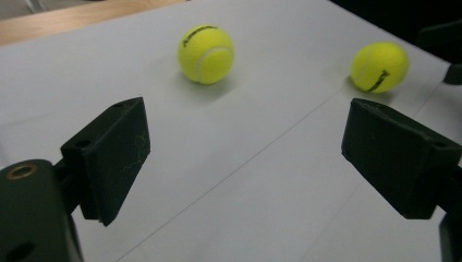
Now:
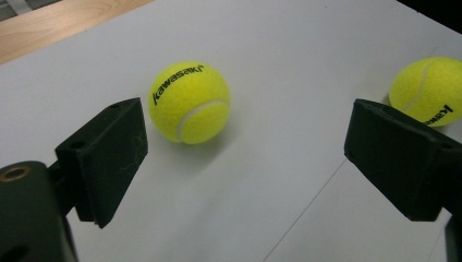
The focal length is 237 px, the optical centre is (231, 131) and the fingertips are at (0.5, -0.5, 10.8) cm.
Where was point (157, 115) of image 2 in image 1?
[185, 53]
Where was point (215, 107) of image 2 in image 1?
[224, 51]
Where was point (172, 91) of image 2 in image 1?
[197, 37]
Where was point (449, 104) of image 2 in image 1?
[387, 68]
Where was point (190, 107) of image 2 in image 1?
[208, 47]
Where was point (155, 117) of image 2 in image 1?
[183, 56]
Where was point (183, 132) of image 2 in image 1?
[202, 66]
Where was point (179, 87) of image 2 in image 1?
[202, 35]
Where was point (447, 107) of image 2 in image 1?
[385, 71]
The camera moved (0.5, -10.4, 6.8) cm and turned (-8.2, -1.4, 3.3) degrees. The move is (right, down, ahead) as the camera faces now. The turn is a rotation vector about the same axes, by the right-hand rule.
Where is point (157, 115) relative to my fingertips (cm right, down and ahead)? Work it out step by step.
Match in image 1: (185, 53)
Lens distortion: small
Corrected for the turn = (185, 53) rotated by (8.2, 1.4, -3.3) degrees = (183, 17)
Shift in y = 17 − 115 = -98 px
Pixels from centre = 17 − 131 = -114 px
Depth = (focal length × move down − pixels from centre × move ahead) ÷ shift = (237 × (-10.4) − (-114) × 6.8) ÷ (-98) = (-2464.8 − (-775.2)) ÷ (-98) = -1689.6 ÷ (-98) = 17.2 cm
Right of the camera = (x − centre x) × depth ÷ focal length = (157 − 231) × 17.2 ÷ 237 = -5.4 cm
Down from the camera = (y − centre y) × depth ÷ focal length = (115 − 131) × 17.2 ÷ 237 = -1.2 cm
From the fingertips = (right, down, depth) − fingertips = (-5.4, -1.2, 17.2) − (0.5, -0.5, 10.8) = (-5.9, -0.7, 6.4) cm
Between the fingers? no
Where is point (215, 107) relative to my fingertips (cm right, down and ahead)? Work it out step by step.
Match in image 1: (224, 51)
Lens distortion: small
Corrected for the turn = (224, 51) rotated by (8.2, 1.4, -3.3) degrees = (224, 12)
Shift in y = 12 − 107 = -95 px
Pixels from centre = 12 − 131 = -119 px
Depth = (focal length × move down − pixels from centre × move ahead) ÷ shift = (237 × (-10.4) − (-119) × 6.8) ÷ (-95) = (-2464.8 − (-809.2)) ÷ (-95) = -1655.6 ÷ (-95) = 17.4 cm
Right of the camera = (x − centre x) × depth ÷ focal length = (215 − 231) × 17.4 ÷ 237 = -1.2 cm
Down from the camera = (y − centre y) × depth ÷ focal length = (107 − 131) × 17.4 ÷ 237 = -1.8 cm
From the fingertips = (right, down, depth) − fingertips = (-1.2, -1.8, 17.4) − (0.5, -0.5, 10.8) = (-1.7, -1.3, 6.6) cm
Between the fingers? no
